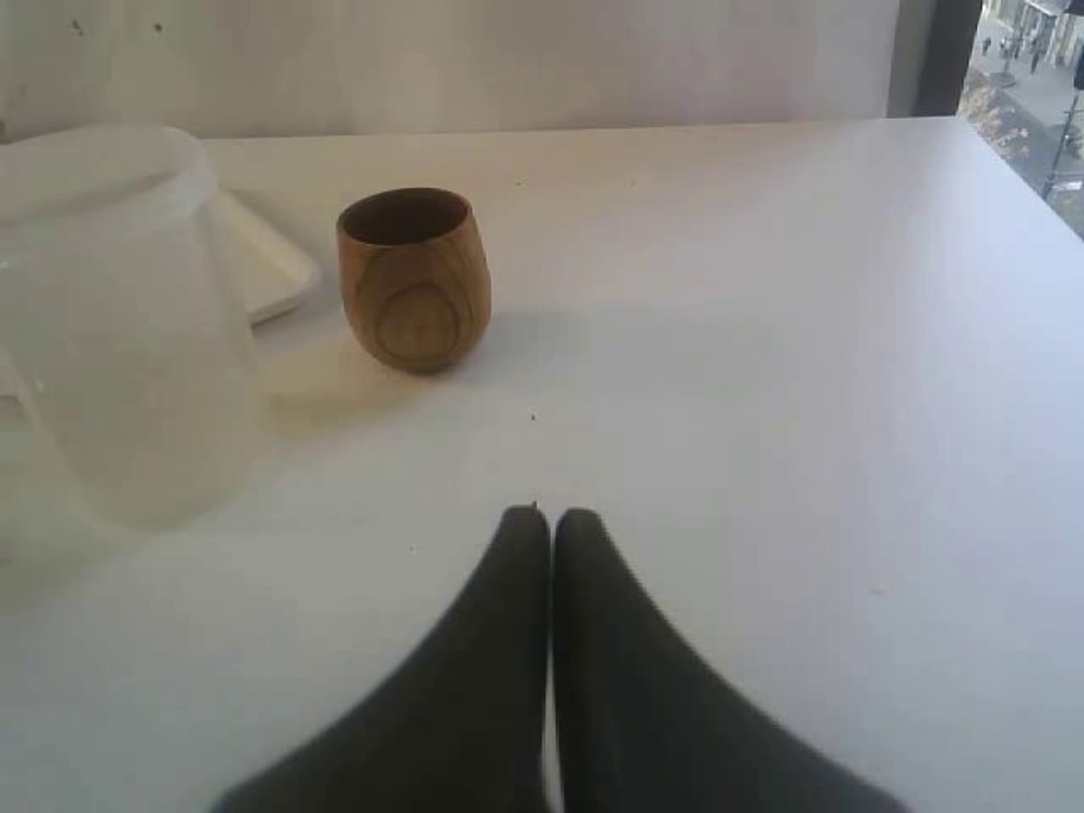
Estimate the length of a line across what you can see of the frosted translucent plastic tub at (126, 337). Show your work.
Physical span ≈ 17.1 cm
Edges: (78, 130), (164, 522)
Span in pixels = √((164 - 78)² + (522 - 130)²) = 401 px
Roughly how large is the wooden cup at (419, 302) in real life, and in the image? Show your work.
Physical span ≈ 10.2 cm
Edges: (391, 190), (436, 369)
Span in pixels = √((436 - 391)² + (369 - 190)²) = 185 px
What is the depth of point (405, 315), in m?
0.431
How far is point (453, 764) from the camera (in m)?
0.061
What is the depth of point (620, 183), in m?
0.676
